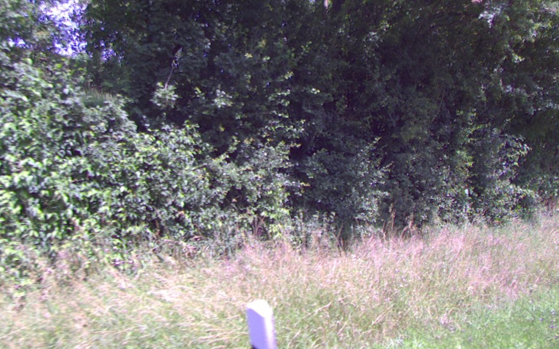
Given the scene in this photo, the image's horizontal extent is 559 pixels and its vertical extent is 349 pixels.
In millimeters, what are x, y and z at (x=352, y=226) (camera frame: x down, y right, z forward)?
(886, 1251, 9477)

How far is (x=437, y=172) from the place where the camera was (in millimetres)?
12041

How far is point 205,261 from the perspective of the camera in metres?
6.98

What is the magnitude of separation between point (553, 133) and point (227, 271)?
1292 centimetres

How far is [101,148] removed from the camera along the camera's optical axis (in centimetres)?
648

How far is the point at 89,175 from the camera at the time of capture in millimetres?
6148

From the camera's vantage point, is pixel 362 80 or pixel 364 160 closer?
pixel 364 160

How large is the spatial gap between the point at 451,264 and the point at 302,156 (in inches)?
122

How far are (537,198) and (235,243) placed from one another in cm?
1152

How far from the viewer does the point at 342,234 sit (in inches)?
374

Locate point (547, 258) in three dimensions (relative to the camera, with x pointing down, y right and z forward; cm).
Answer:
(154, 501, 1046)

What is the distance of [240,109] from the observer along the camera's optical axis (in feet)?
26.2

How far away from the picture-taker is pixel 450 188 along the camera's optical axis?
486 inches

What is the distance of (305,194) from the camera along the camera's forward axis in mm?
9041

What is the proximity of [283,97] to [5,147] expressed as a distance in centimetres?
473

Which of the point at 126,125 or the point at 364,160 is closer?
the point at 126,125

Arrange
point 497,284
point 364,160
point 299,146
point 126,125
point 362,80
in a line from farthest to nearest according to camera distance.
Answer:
point 362,80
point 364,160
point 299,146
point 497,284
point 126,125

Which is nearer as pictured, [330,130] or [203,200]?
[203,200]

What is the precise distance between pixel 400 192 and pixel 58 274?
7.19m

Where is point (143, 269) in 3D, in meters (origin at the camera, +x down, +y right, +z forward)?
(1.13, -1.69, 6.47)

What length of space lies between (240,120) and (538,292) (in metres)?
5.19

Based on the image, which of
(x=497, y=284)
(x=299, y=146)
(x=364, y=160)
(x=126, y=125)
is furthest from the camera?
(x=364, y=160)

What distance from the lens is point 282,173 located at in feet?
29.7
